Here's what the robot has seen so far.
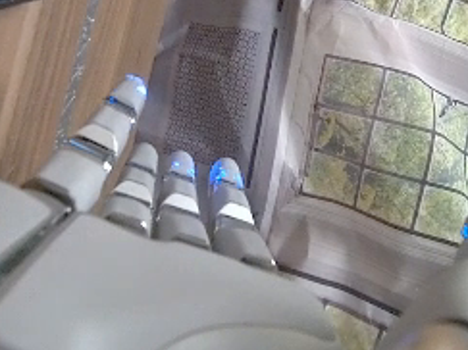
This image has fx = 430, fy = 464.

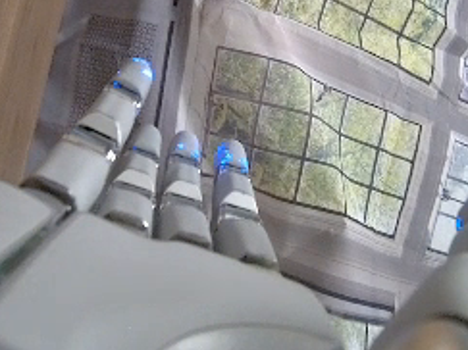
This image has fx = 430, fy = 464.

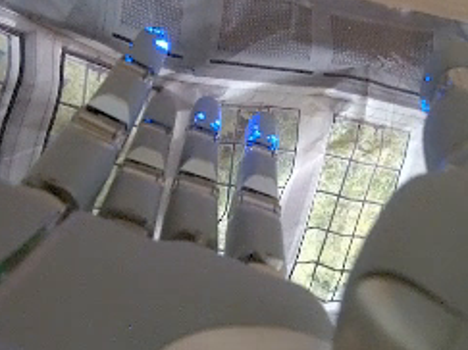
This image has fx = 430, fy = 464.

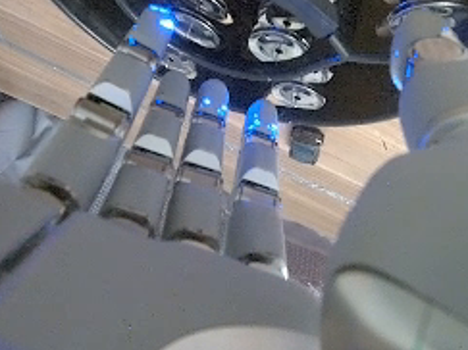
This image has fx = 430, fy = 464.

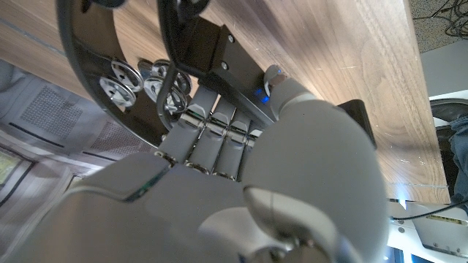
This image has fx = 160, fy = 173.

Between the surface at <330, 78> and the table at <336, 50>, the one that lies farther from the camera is the surface at <330, 78>.
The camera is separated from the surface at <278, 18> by 7.0 in.
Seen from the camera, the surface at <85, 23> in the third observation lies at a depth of 28.0 in.
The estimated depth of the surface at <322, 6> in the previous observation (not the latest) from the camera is 6.7 in.
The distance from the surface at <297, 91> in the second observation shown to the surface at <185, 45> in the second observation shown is 6.3 in.
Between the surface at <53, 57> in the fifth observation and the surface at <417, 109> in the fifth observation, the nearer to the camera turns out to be the surface at <417, 109> in the fifth observation.
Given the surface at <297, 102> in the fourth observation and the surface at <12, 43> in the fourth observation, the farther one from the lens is the surface at <12, 43> in the fourth observation.
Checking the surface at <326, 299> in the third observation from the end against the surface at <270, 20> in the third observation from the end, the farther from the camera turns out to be the surface at <326, 299> in the third observation from the end.
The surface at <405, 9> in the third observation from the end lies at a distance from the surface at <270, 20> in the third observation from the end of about 10.6 in.
